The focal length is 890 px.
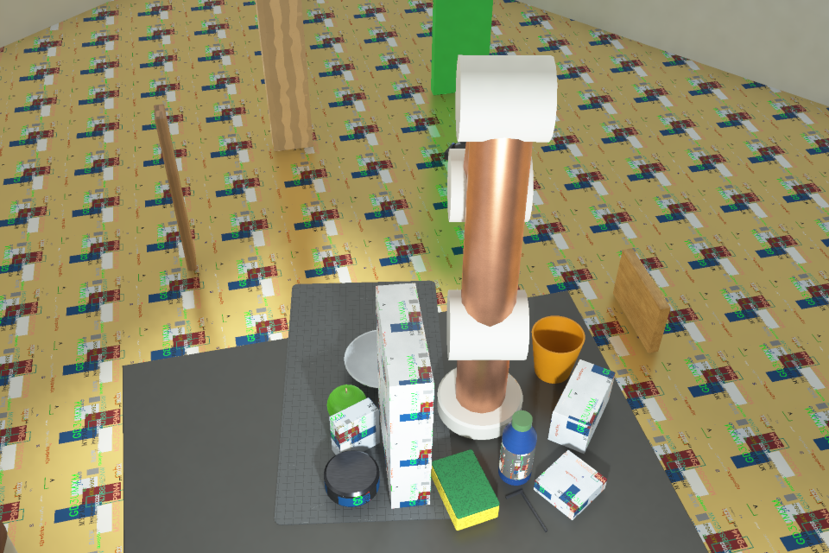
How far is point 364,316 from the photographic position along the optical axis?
5.416 ft

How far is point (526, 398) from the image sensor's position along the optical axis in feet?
4.96

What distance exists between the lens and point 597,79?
13.590 ft

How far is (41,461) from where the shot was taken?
2.54 meters

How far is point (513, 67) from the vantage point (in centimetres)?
108.2

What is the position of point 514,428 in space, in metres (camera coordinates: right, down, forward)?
(0.147, 0.224, 1.314)

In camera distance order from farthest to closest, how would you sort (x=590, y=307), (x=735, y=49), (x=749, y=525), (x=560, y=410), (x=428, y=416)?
(x=735, y=49), (x=590, y=307), (x=749, y=525), (x=560, y=410), (x=428, y=416)

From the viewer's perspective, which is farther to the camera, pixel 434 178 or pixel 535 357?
pixel 434 178

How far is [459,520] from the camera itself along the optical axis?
4.281 feet

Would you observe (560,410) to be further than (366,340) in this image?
No

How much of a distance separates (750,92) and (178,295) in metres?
2.71

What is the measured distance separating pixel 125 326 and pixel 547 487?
197.4 centimetres

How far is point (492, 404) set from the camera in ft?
4.70

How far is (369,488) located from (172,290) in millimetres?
1913

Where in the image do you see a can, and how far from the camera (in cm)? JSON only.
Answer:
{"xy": [351, 478], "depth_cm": 134.8}

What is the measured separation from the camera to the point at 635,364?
2840 mm

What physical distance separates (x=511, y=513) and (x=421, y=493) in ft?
0.46

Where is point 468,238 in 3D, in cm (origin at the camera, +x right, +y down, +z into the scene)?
(7.5, -5.2, 124.0)
